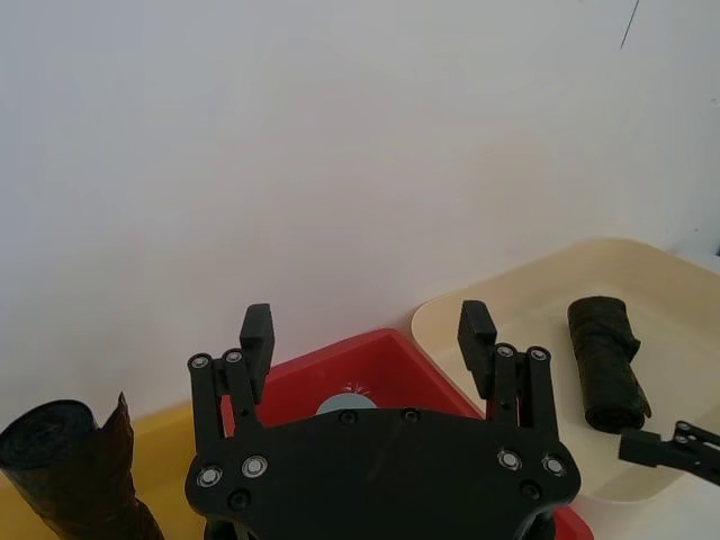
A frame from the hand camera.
The scene depth at pixel (x=379, y=235) is 41 cm.
Along the camera's viewing axis, the garbage bag located at (x=66, y=460) is 22 cm out.
Of pixel (x=230, y=270) and pixel (x=97, y=496), the shallower in depth is pixel (x=97, y=496).
The garbage bag located at (x=66, y=460) and pixel (x=379, y=235) sit about 29 cm from each other.
In this photo, of pixel (x=498, y=201) and pixel (x=500, y=77), the more distant one is pixel (x=498, y=201).
The distance from pixel (x=352, y=360) to pixel (x=500, y=77) is 29 cm.
